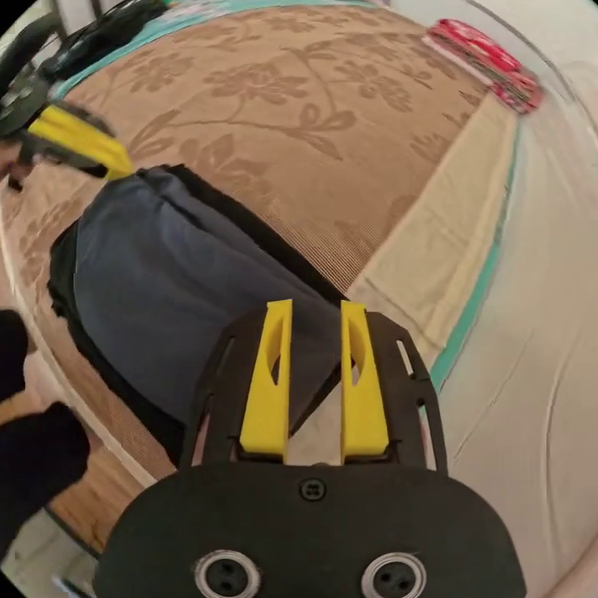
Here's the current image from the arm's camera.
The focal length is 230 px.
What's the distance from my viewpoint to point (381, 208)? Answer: 29.1 cm.
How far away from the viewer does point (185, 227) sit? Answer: 22.3 cm.
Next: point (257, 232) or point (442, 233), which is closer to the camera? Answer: Point (257, 232).
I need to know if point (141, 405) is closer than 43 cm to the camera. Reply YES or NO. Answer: YES.
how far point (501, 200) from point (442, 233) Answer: 22.6 cm.
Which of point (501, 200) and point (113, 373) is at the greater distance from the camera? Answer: Point (501, 200).
